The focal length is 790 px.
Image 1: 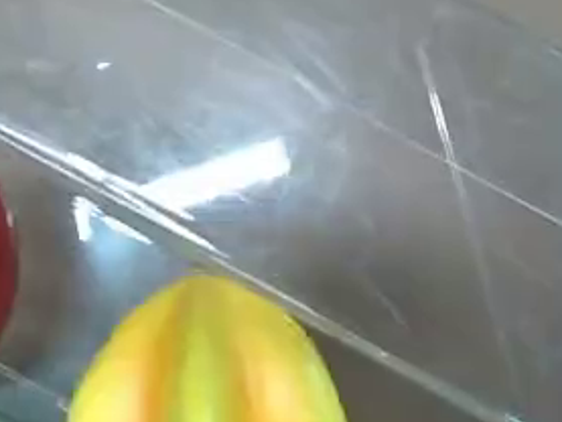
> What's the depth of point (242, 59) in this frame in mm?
321 millimetres
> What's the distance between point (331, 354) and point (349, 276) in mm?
32 millimetres
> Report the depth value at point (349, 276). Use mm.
321 millimetres
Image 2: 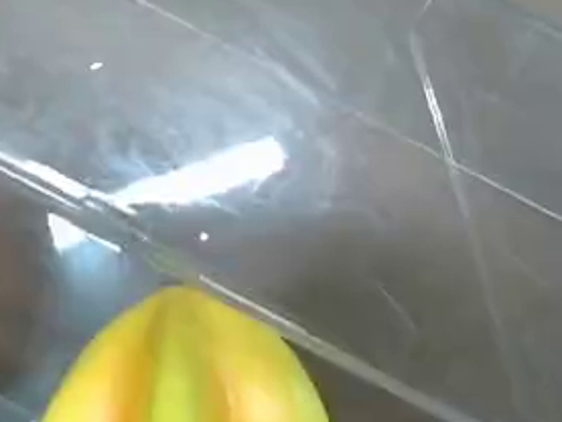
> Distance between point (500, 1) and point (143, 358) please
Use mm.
212 millimetres
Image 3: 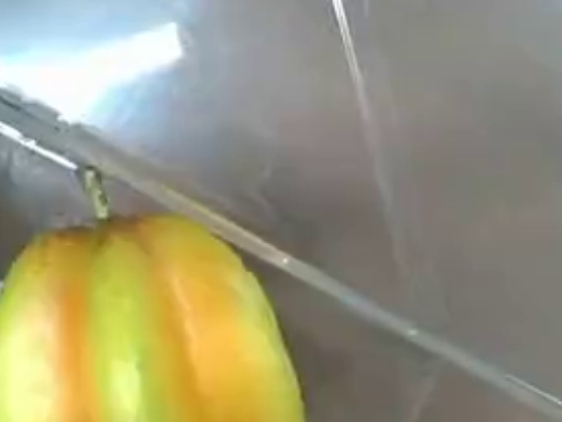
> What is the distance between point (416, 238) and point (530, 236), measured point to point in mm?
38 millimetres
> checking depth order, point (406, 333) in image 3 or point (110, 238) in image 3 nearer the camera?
point (110, 238) in image 3
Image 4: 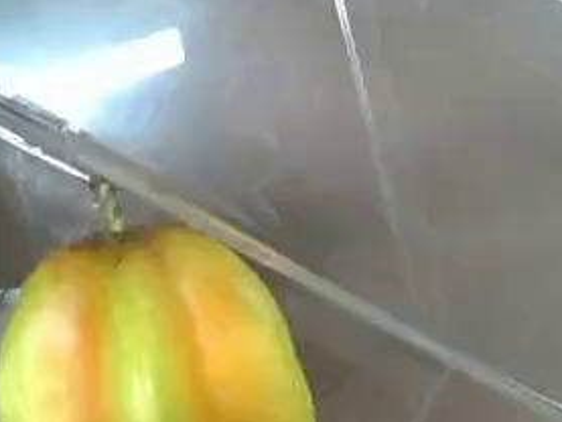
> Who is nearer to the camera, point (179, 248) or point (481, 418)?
point (179, 248)
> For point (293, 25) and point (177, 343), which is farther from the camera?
point (293, 25)
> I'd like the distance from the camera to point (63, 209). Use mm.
235 millimetres
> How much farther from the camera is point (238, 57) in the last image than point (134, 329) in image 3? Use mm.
84 millimetres
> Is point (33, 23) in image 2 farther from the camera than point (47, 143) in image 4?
yes
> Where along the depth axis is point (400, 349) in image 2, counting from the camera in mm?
304 millimetres
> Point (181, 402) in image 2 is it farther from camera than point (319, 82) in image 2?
no
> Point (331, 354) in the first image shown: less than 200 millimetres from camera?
no
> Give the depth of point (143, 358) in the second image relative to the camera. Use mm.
165 millimetres
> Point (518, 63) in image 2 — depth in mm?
307 millimetres
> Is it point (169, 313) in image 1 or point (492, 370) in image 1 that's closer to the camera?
point (169, 313) in image 1
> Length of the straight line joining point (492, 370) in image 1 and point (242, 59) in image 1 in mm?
161 millimetres
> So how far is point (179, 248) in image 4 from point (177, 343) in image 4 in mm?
24 millimetres
